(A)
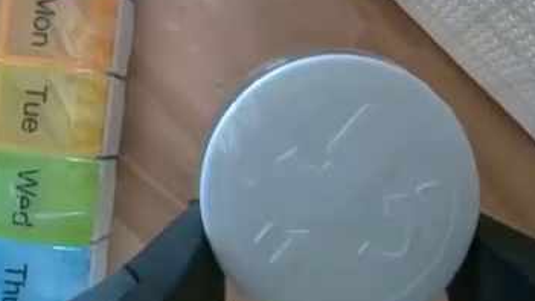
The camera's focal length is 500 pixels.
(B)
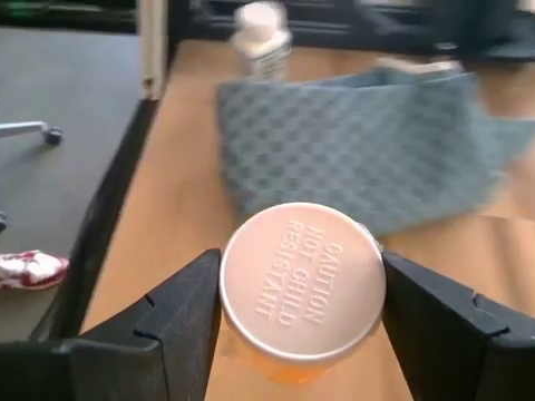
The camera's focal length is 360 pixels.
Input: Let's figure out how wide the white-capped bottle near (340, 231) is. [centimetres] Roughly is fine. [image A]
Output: around 5 centimetres
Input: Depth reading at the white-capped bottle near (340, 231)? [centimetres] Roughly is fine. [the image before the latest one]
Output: around 8 centimetres
